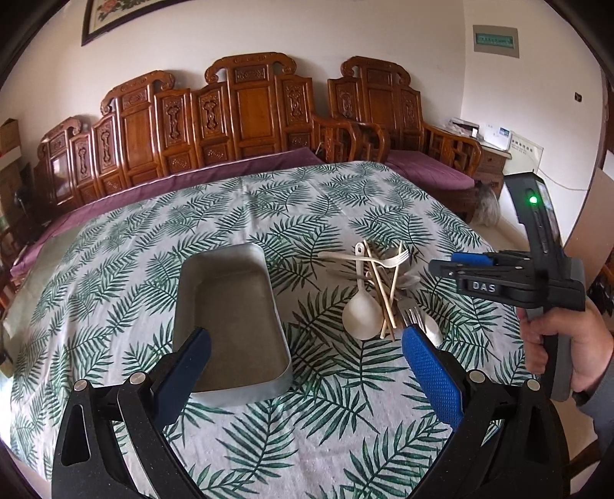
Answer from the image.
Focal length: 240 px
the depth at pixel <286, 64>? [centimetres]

Around 100.3 cm

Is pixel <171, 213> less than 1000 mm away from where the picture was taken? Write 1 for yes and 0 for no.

1

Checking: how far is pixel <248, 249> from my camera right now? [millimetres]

Around 341 mm

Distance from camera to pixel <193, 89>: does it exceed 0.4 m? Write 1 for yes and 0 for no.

1

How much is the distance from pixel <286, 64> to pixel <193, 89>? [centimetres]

Around 55.3 cm

